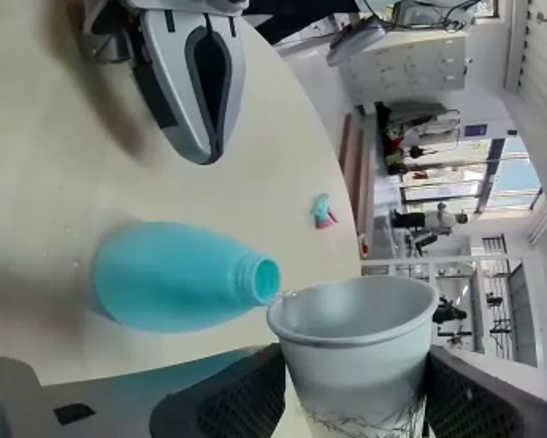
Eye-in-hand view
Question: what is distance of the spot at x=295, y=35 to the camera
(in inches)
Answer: That's 86.1 in.

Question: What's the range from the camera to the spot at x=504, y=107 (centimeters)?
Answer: I'd say 259.3 cm.

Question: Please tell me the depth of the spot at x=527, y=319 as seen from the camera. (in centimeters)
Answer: 116.3 cm or so.

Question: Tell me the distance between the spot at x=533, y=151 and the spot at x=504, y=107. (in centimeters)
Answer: ~120.5 cm

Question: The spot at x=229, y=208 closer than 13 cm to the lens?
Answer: no

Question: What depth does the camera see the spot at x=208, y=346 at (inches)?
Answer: Looks like 9.3 in.

